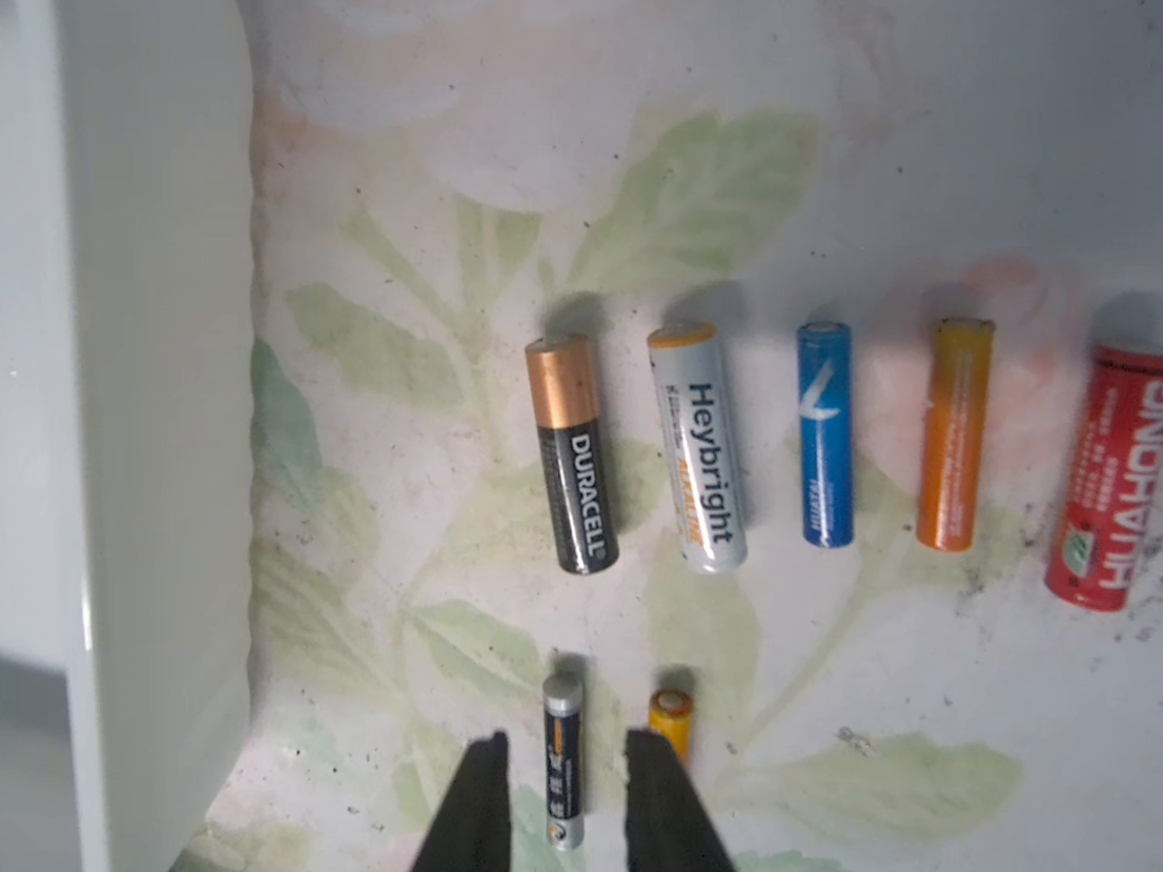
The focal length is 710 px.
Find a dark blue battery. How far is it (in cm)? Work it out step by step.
Pixel: (824, 341)
Endpoints: (824, 322), (828, 546)
Size in the image = √((828 − 824)² + (546 − 322)²) = 224 px
Physical size ≈ 4.4 cm
Depth = focal length × physical size ÷ size in the image = 710 × 4.4 ÷ 224 = 13.9 cm
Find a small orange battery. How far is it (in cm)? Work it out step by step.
Pixel: (957, 398)
Endpoints: (943, 550), (965, 318)
Size in the image = √((965 − 943)² + (550 − 318)²) = 233 px
Physical size ≈ 4.4 cm
Depth = focal length × physical size ÷ size in the image = 710 × 4.4 ÷ 233 = 13.4 cm
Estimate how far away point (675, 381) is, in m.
0.140
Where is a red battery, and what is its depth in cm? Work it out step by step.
Pixel: (1140, 376)
Endpoints: (1083, 606), (1143, 347)
Size in the image = √((1143 − 1083)² + (606 − 347)²) = 266 px
Physical size ≈ 4.8 cm
Depth = focal length × physical size ÷ size in the image = 710 × 4.8 ÷ 266 = 12.8 cm
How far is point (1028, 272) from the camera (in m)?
0.136
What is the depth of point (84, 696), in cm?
11.8
